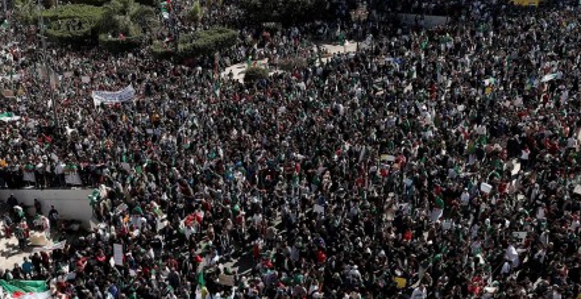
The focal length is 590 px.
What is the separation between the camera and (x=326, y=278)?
16295mm

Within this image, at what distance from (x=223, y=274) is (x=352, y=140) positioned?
896cm

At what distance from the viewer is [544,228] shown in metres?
17.6

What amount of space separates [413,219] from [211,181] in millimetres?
6994

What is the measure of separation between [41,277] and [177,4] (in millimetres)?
40535

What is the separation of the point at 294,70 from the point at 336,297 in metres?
21.5

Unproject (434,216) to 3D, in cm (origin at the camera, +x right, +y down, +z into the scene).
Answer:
(452, 212, 1926)

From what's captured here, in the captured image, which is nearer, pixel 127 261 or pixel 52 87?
pixel 127 261

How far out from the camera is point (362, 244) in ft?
55.0

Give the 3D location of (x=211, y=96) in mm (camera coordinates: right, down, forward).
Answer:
(-3919, -2609, 28912)

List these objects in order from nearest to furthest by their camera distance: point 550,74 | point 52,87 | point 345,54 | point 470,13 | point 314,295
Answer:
point 314,295 < point 52,87 < point 550,74 < point 345,54 < point 470,13

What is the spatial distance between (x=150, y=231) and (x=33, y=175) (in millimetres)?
6972

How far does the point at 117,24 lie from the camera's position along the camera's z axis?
141 feet

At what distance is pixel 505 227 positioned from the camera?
58.7 feet

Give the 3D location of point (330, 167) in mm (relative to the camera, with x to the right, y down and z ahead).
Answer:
(1388, 651, 21305)

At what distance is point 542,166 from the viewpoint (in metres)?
21.8

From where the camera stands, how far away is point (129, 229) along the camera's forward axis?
60.6ft

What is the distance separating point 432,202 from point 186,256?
8.04 m

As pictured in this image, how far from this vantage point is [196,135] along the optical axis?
24709mm

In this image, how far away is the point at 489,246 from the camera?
56.9ft

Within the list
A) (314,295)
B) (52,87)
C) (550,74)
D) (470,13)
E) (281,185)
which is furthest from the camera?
(470,13)

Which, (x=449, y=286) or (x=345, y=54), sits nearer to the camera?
(x=449, y=286)

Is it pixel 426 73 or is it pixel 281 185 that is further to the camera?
pixel 426 73
